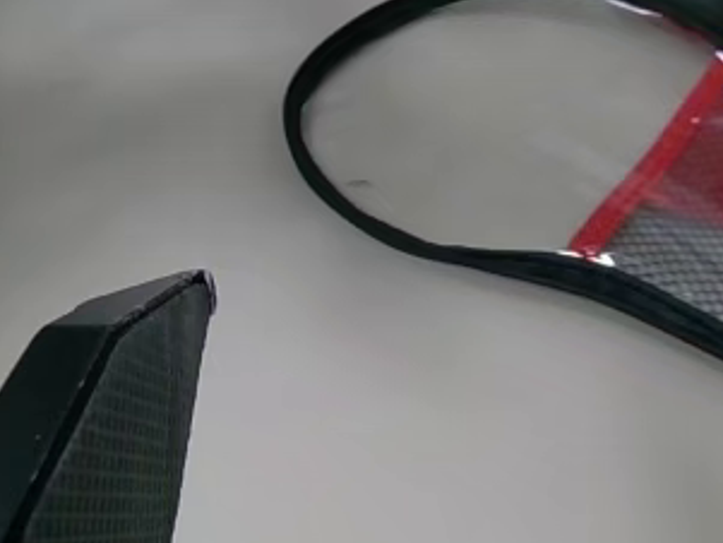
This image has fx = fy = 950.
> Please tell me the depth of pixel 323,99 as seen from the camera. Use centimeters. Round it. Format: JSON
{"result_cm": 34}
> I want to know how far pixel 695,150 is from the camera. Use centimeters. Round it. Format: JSON
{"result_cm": 31}
> Tell me how far into the scene pixel 560,308 sits, measured from the camera. Use centimeters. Round it. Format: JSON
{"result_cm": 27}
> Does pixel 635,243 fall at a range of less than 12 centimetres from the camera? Format: JSON
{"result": false}
> Is pixel 323,142 further away from the camera than pixel 505,301? Format: JSON
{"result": true}
> I need the actual distance from pixel 635,243 to pixel 323,142, not the on-screen one. Use centimeters. Round it. Format: JSON
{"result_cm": 11}
